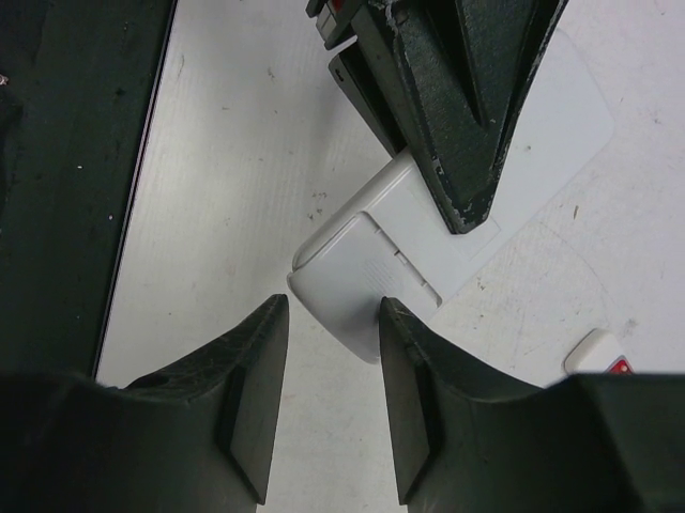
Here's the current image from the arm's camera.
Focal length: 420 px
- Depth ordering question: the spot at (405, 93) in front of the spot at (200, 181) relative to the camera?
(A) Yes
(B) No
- A
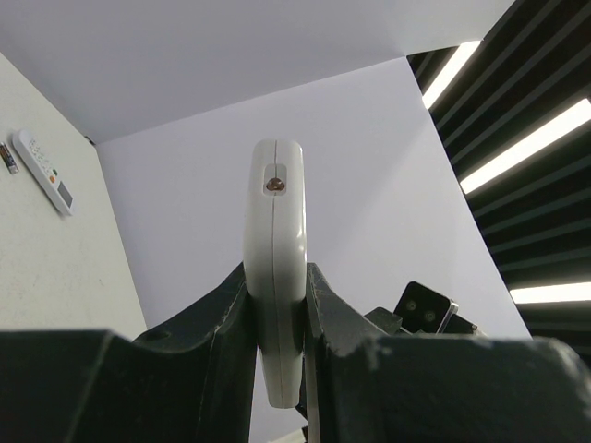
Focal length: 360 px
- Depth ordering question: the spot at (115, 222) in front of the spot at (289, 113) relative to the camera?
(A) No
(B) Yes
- B
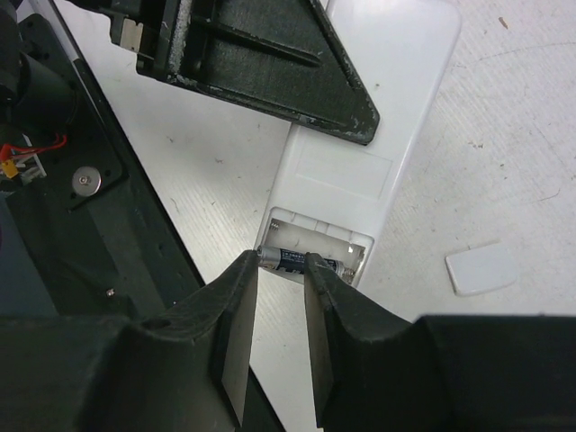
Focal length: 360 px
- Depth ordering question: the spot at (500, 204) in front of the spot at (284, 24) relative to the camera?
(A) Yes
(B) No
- B
